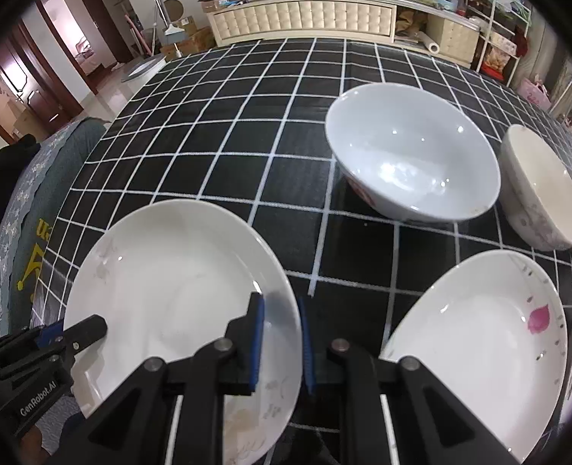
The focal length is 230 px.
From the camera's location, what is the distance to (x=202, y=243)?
13.7 centimetres

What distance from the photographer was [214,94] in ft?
0.798

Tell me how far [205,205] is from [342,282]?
9.5 centimetres

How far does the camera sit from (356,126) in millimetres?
134

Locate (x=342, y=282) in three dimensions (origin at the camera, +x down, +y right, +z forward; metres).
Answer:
(0.030, 0.034, 0.136)

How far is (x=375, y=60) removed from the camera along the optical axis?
0.245 meters

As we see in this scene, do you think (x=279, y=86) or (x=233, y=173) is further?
(x=279, y=86)

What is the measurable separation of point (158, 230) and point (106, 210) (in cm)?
11.7

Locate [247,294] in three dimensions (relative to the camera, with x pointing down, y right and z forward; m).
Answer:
(0.034, -0.021, 0.122)

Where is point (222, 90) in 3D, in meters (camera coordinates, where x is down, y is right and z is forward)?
(-0.180, -0.079, 0.245)

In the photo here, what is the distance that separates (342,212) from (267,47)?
1.089 ft

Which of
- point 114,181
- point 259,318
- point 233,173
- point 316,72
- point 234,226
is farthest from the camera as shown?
point 316,72

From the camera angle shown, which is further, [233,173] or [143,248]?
[233,173]

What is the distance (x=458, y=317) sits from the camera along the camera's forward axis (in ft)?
0.336

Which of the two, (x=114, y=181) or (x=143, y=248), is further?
(x=114, y=181)

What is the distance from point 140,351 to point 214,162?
0.542 feet

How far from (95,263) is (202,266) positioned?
0.096 meters

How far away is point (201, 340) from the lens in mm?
123

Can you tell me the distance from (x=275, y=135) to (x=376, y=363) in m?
0.188

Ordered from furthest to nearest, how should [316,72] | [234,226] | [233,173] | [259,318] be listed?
[316,72]
[233,173]
[234,226]
[259,318]

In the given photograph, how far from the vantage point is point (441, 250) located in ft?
0.441

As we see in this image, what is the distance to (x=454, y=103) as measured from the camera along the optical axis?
19.7 cm

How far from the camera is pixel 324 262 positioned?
0.142m
